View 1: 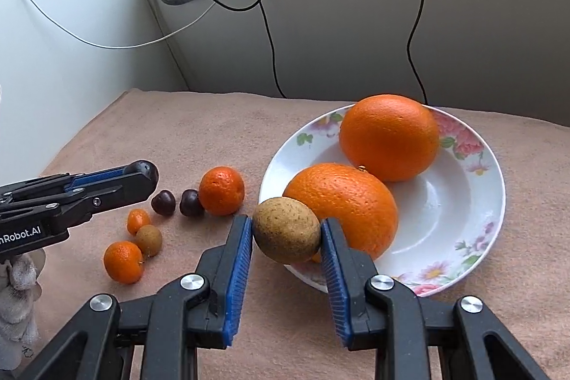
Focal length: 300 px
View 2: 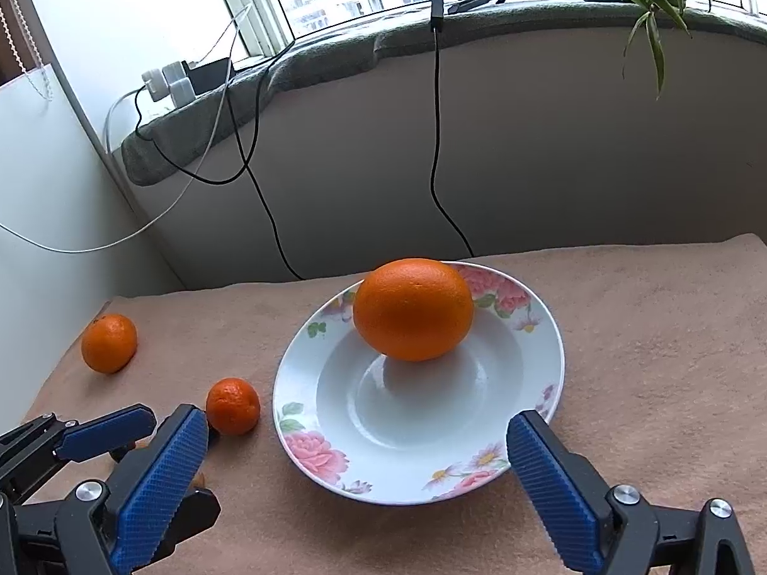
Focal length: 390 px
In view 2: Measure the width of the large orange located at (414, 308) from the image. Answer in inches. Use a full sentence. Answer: The true width of the large orange located at (414, 308) is 3.0 inches.
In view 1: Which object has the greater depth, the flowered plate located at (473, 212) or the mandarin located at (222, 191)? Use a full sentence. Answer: Between the flowered plate located at (473, 212) and the mandarin located at (222, 191), the greater distance from the camera belongs to the mandarin.
